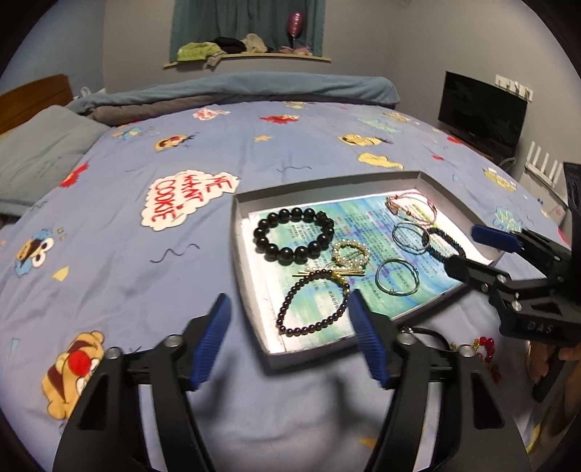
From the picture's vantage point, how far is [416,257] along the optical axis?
0.721 feet

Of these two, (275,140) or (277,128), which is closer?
(275,140)

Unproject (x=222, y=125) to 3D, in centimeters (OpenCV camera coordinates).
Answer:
(-20.2, -33.7, 58.0)

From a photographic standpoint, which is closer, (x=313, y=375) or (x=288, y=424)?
(x=288, y=424)

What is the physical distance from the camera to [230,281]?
198mm

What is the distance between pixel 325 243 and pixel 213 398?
0.574 feet

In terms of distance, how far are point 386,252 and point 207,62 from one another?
7.199ft

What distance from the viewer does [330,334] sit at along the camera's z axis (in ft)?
0.527

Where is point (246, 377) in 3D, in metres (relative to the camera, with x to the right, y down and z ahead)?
(-0.031, 0.098, 0.136)

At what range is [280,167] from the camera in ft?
1.204

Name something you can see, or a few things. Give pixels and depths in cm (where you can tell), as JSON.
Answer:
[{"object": "grey pillow", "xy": [35, 159]}, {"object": "shallow white box", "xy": [242, 232]}, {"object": "cartoon-print bedspread", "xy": [145, 261], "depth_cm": 20.6}]

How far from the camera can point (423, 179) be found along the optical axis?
0.993ft

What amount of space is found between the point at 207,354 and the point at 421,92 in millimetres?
2272

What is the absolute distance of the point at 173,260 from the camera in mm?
210

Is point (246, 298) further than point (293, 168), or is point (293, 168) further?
point (293, 168)

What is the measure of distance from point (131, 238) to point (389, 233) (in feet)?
1.040

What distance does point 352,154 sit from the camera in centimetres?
42.3

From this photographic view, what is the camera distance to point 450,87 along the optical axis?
1.038 metres
